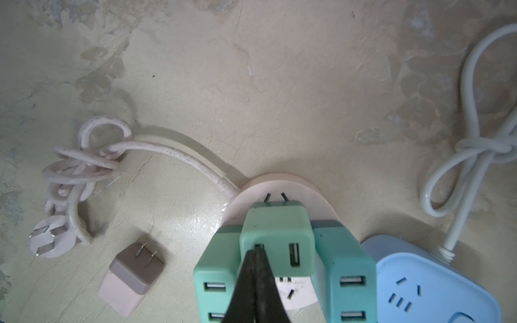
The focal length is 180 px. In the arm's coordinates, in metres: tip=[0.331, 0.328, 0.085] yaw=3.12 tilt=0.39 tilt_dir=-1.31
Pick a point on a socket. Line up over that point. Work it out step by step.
Socket: at (279, 184)
Going straight down, the gripper lands at: (262, 208)
Offset right in the picture ≈ 0.014 m
Offset up in the picture ≈ 0.028 m
Picture right, in the arm's axes = (cos(yaw), sin(yaw)) = (cos(3.12), sin(3.12)) = (-1.000, 0.022)
Picture up, in the arm's axes = (-sin(yaw), cos(yaw)) = (-0.022, -1.000)
Move = offset right × picture right + offset up × picture up = 0.014 × (-1.000, 0.022) + 0.028 × (-0.022, -1.000) = (-0.015, -0.028) m
Target = tip + move = (0.331, 0.328) + (-0.015, -0.028) = (0.316, 0.300) m
Length of the move = √((-0.015)² + (-0.028)²) = 0.032 m
Lined up before the move (within 0.02 m)? 0.032 ≥ 0.02, so no
